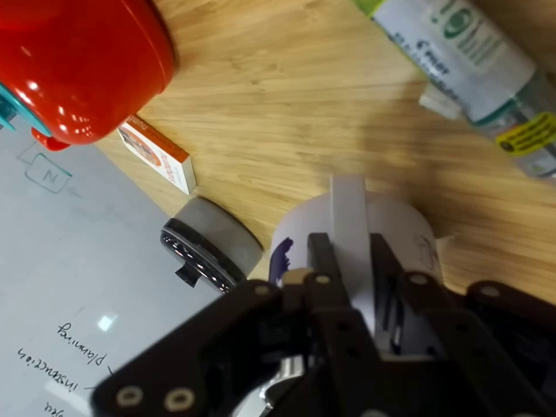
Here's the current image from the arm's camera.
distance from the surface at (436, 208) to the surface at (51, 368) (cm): 128.4
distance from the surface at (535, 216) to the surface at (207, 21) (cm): 18.1
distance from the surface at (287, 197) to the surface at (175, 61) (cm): 13.5
